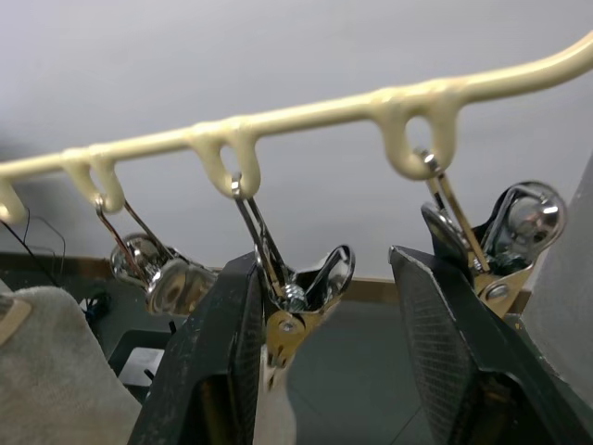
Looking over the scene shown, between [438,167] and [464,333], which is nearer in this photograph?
[464,333]

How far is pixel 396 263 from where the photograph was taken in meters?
0.092

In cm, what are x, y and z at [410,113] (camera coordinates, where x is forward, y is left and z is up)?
(7.7, -2.5, 2.3)

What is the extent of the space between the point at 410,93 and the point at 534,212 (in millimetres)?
44

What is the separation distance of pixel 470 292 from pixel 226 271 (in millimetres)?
53

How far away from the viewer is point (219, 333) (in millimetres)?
66

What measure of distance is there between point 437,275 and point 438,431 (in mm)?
31

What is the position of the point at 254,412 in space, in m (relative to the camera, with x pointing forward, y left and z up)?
(0.078, 0.009, -0.042)

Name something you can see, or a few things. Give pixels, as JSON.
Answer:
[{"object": "silver clip", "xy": [296, 297]}]

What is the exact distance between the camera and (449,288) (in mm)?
72

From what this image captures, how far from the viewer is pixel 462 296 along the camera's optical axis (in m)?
0.070

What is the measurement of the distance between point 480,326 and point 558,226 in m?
0.043

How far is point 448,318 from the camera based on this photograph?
6.7 centimetres

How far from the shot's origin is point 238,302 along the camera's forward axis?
7.4 cm

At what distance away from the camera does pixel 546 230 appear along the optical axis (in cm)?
8.8

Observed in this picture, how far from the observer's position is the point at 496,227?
92 millimetres
